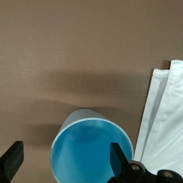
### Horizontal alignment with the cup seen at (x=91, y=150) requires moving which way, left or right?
right

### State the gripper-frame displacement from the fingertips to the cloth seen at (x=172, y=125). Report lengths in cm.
right by 15.3, then up by 0.9, then forward by 5.3

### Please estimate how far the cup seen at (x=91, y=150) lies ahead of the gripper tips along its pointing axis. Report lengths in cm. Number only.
3.4

